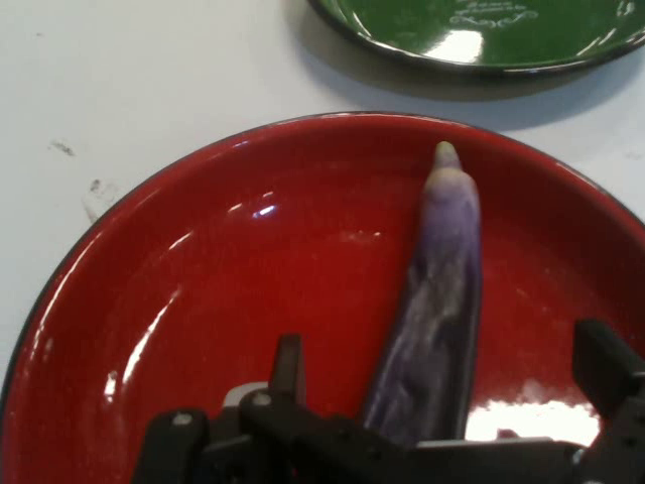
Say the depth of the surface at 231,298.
The distance from the camera to the surface at 231,298 is 257mm.
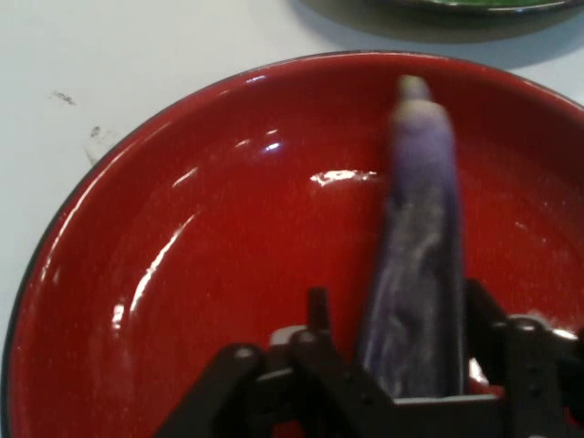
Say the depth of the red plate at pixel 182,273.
The distance from the camera to the red plate at pixel 182,273 is 226mm.
